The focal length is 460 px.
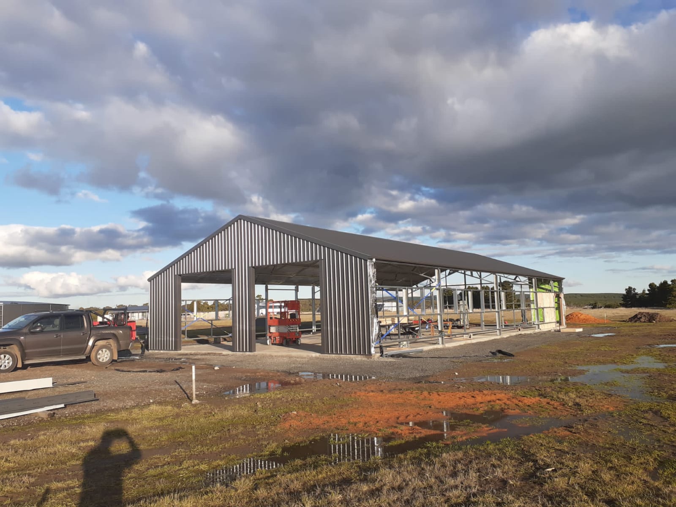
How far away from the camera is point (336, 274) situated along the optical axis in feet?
65.5

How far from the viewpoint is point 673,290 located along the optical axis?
71.2 meters

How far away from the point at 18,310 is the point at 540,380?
3861 centimetres

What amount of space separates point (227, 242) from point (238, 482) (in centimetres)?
2007

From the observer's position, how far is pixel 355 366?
16.6 metres

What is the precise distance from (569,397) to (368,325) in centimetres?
964

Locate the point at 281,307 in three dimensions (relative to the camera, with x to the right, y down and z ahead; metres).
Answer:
(-3.52, 3.36, 28.38)

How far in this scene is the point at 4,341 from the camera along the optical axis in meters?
15.2

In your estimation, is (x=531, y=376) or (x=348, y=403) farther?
(x=531, y=376)

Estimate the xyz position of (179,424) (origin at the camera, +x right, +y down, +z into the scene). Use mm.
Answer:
(-2952, 3180, 8523)

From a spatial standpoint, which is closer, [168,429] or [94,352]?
[168,429]

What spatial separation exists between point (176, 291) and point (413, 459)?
22673mm

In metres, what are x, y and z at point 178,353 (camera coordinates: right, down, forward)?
(-8.57, 5.38, 24.55)

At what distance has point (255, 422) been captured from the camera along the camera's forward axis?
8.55 metres

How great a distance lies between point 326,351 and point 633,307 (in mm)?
79152

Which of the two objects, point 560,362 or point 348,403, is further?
point 560,362

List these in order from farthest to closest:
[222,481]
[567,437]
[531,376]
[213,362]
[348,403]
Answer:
[213,362]
[531,376]
[348,403]
[567,437]
[222,481]

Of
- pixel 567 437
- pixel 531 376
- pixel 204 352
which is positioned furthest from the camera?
pixel 204 352

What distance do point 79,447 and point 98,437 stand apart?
0.56 meters

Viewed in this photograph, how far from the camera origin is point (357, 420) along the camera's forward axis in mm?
8469

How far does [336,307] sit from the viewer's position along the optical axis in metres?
19.7

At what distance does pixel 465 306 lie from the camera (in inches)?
1081

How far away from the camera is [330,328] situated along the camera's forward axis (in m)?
20.0
